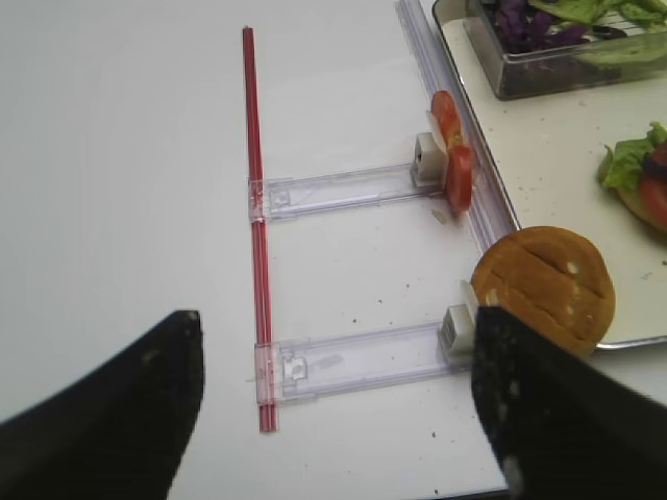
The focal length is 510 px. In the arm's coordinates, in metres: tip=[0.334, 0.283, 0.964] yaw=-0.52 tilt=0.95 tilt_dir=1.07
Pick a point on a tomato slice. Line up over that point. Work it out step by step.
Tomato slice: pixel (460, 172)
Where the gripper would land: (346, 471)
Offset right in the picture ≈ 0.082 m
Offset up in the picture ≈ 0.175 m
Picture right, in the arm's axes = (cos(yaw), sin(yaw)) = (cos(-0.52), sin(-0.52)) = (0.868, -0.497)
Picture up, in the arm's axes = (-sin(yaw), cos(yaw)) = (0.497, 0.868)
Move = offset right · picture right + offset up · picture up = 0.082 · (0.868, -0.497) + 0.175 · (0.497, 0.868) = (0.158, 0.111) m
Target = tip + move = (0.334, 0.283) + (0.158, 0.111) = (0.492, 0.394) m
Distance to move = √(0.158² + 0.111²) = 0.193 m
Lined up before moving (within 0.02 m)? 0.193 ≥ 0.02, so no
